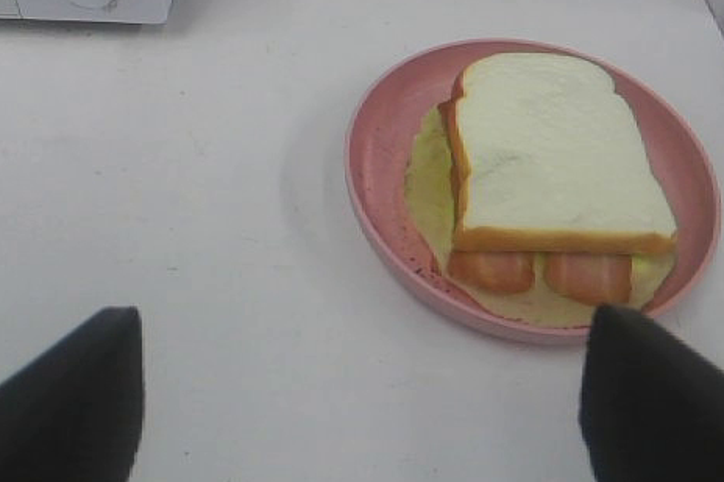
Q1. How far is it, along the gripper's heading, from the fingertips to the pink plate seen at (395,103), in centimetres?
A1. 35.3 cm.

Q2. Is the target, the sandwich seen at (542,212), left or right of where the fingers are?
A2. Right.

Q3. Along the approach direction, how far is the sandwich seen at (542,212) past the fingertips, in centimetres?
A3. 24.5 cm.

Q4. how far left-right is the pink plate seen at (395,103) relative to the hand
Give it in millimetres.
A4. Right 25 mm.

